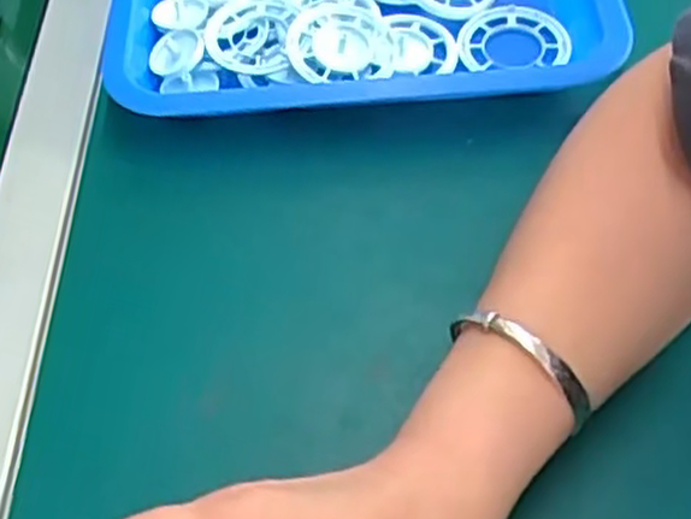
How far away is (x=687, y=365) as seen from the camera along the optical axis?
374 mm

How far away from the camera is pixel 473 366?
1.078 ft

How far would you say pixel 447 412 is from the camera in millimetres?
321

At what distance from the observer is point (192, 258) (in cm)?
42.4

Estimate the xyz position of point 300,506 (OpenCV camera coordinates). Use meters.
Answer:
(-0.014, 0.073, 0.279)

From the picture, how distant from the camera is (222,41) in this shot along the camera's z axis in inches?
18.47

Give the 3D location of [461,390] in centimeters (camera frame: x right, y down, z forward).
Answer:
(4.0, 4.5, 32.5)

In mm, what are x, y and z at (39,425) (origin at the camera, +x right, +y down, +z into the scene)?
(-135, 72, 397)

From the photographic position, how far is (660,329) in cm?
35.7

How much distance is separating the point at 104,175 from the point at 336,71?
0.128m

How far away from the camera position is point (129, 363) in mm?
410

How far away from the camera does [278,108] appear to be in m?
0.433

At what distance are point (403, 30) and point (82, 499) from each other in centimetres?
27.9

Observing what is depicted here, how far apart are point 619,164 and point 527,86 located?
0.280ft

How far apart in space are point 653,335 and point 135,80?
0.266 m

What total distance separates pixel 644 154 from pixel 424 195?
120 mm

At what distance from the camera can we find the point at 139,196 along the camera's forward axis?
16.72 inches
